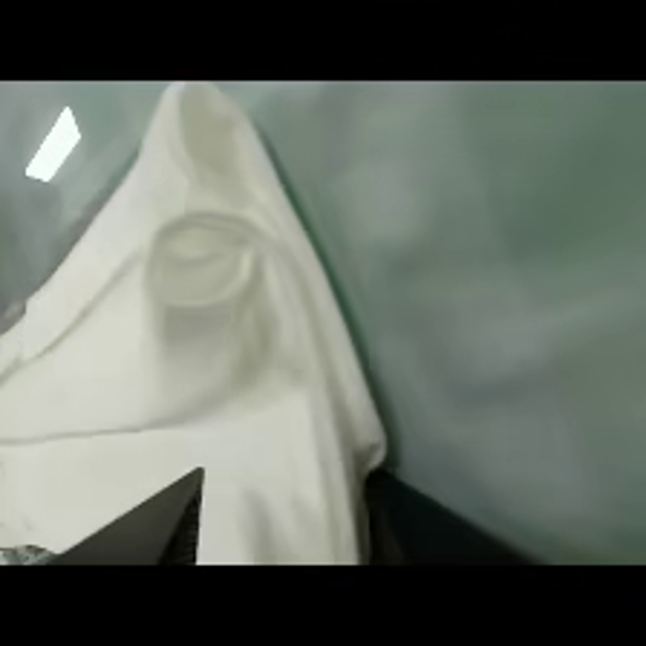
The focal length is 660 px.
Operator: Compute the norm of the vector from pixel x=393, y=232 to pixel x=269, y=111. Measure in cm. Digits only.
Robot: 4.4
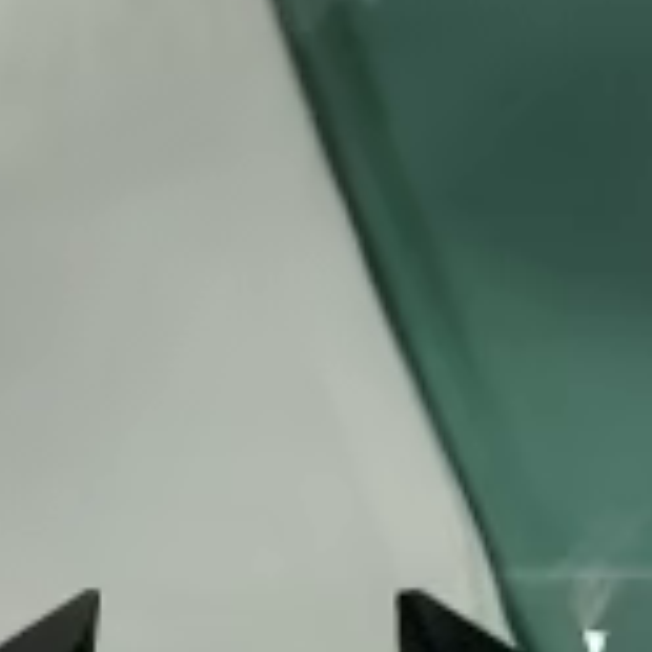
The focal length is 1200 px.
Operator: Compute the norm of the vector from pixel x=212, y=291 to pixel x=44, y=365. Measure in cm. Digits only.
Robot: 6.9
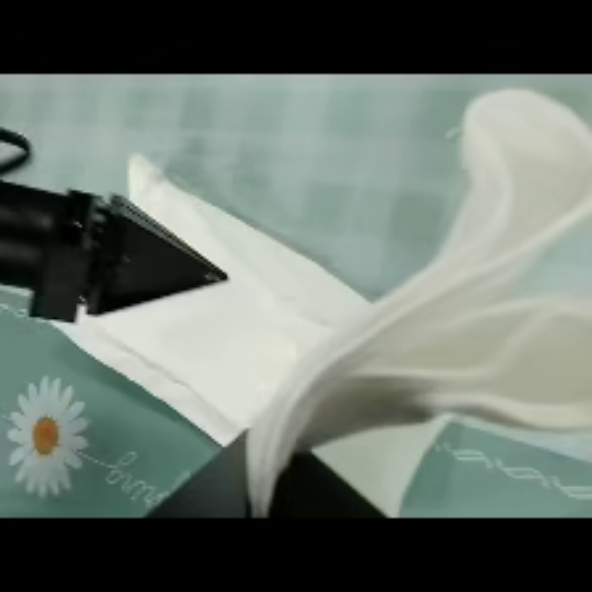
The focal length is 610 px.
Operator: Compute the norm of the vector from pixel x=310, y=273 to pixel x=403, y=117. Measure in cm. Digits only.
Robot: 13.9
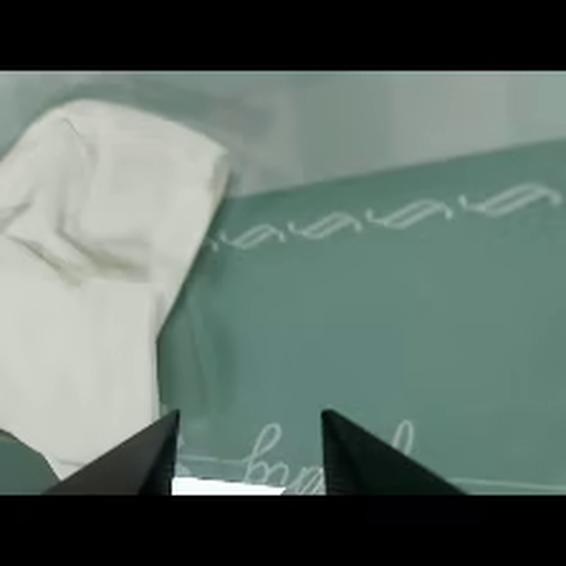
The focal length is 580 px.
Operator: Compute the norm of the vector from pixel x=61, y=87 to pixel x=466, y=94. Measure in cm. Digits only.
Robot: 19.8
